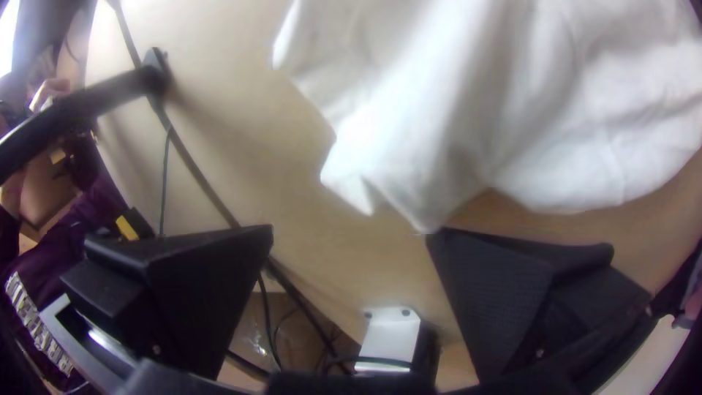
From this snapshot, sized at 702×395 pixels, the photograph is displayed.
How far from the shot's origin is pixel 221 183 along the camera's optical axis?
0.642 ft

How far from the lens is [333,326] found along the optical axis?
0.260 metres

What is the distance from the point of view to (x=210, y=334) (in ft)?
0.187

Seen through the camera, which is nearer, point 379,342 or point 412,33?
point 412,33

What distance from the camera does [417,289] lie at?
0.585 feet

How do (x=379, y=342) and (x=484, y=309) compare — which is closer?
(x=484, y=309)

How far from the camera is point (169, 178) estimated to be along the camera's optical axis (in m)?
0.231

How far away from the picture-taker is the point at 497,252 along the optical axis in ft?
0.197

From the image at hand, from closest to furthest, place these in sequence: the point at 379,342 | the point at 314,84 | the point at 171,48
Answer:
the point at 314,84 < the point at 171,48 < the point at 379,342

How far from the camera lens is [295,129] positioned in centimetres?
14.5

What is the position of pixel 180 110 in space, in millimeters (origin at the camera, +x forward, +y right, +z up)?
(174, -146, 48)

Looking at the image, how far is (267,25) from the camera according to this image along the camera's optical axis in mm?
119

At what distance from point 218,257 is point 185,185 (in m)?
0.205

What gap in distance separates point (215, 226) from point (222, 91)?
15.5 cm

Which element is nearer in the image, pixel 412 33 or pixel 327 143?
pixel 412 33

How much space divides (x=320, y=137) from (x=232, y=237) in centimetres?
8.2

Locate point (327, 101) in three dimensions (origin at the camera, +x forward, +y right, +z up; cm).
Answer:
(12.7, -1.3, 3.5)

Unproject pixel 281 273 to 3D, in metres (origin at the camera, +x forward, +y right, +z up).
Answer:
(0.229, -0.070, -0.105)

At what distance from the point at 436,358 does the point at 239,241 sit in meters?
0.223

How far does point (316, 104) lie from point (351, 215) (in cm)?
7.4

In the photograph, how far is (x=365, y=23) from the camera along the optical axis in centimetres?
9.9

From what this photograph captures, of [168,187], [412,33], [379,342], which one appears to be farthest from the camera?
[168,187]

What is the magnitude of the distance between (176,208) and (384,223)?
26.1 cm
